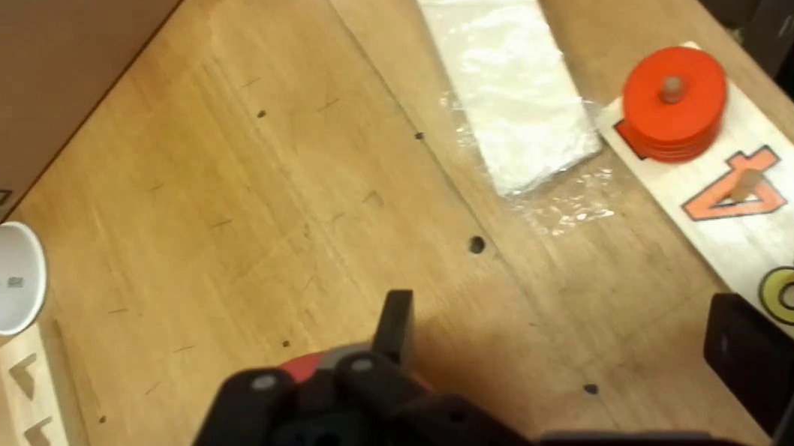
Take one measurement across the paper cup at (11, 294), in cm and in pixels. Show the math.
Actual size ≈ 8.8 cm
Edges: (11, 222), (11, 335)
Size in the image = 335 − 222 = 113 px
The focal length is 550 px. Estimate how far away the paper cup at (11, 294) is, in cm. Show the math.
Depth = focal length × actual size ÷ size in the image = 550 × 8.8 ÷ 113 = 42.8 cm
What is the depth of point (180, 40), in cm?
37.7
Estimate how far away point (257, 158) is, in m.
0.344
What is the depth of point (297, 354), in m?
0.325
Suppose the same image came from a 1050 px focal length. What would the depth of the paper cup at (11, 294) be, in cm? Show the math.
Depth = focal length × actual size ÷ size in the image = 1050 × 8.8 ÷ 113 = 81.8 cm
